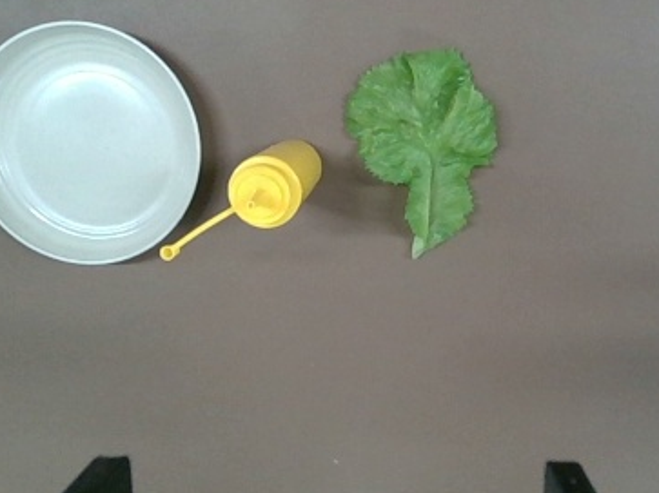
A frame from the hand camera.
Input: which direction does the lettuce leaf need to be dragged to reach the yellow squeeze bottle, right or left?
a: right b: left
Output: b: left
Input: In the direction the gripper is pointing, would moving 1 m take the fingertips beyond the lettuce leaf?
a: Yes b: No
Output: a: Yes
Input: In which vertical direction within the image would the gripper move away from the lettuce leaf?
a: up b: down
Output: b: down
